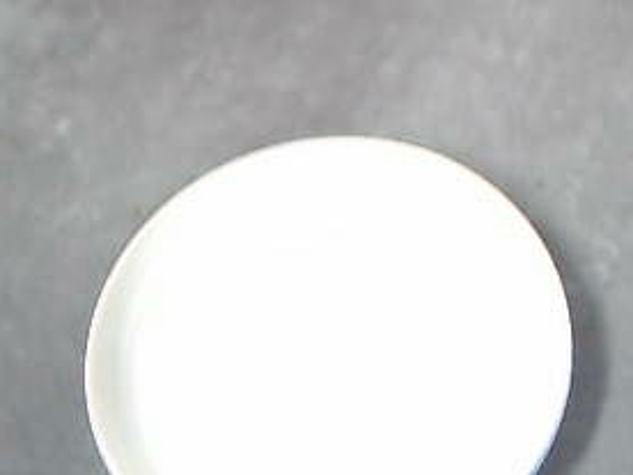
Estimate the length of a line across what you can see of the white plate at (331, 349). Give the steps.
Actual size ~ 20.5 cm
Edge pixels: (86, 363), (569, 363)
Size in pixels = 569 - 86 = 483 px
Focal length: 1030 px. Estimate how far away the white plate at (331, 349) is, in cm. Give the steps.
Depth = focal length * actual size / size in pixels = 1030 * 20.5 / 483 = 43.7 cm
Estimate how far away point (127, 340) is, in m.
0.468
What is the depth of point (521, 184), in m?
0.494
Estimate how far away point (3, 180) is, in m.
0.554
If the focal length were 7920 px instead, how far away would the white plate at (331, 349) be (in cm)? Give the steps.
Depth = focal length * actual size / size in pixels = 7920 * 20.5 / 483 = 336.1 cm
